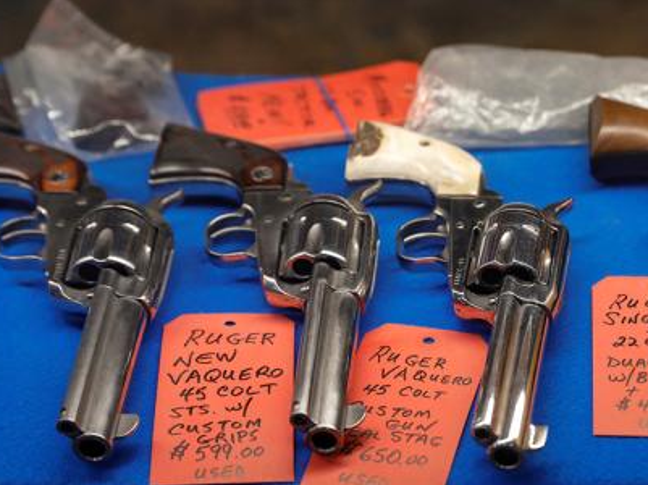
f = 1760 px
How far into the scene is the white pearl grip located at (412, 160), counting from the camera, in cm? About 112.2 cm.
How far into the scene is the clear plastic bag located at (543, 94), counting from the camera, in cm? About 123.3 cm.
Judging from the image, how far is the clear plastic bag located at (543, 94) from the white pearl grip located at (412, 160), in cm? That's roughly 15.4 cm.
